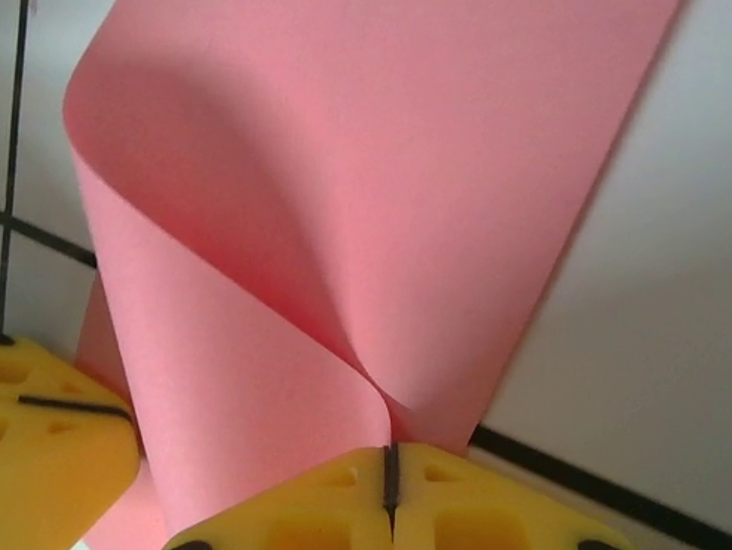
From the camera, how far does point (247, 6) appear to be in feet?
0.35

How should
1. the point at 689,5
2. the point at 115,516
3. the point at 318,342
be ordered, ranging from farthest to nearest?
the point at 115,516
the point at 318,342
the point at 689,5

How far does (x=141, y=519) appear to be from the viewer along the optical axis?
0.446 feet

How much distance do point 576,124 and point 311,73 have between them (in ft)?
0.15

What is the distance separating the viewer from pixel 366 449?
0.288 ft

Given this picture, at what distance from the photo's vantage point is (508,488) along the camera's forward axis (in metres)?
0.07

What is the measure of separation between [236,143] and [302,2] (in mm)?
28

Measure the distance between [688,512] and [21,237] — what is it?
0.523ft

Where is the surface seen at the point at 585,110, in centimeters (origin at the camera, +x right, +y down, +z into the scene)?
(3.0, -2.2, 7.8)

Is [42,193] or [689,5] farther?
[42,193]

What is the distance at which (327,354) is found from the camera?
103 millimetres

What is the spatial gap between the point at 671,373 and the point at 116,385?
0.12 m

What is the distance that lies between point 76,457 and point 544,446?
0.09m

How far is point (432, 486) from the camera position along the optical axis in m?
0.08

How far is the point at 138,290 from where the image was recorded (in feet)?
0.42

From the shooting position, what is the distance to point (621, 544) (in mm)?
62

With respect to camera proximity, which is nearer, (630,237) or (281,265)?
(630,237)

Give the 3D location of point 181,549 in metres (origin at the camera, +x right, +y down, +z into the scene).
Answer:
(-0.020, 0.030, 0.064)

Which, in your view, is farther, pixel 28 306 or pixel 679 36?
pixel 28 306

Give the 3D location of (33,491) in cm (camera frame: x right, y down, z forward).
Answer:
(-6.1, 4.0, 10.9)

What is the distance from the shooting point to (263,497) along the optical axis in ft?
0.24

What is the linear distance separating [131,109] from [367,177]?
63mm

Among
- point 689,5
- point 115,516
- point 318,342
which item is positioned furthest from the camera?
point 115,516
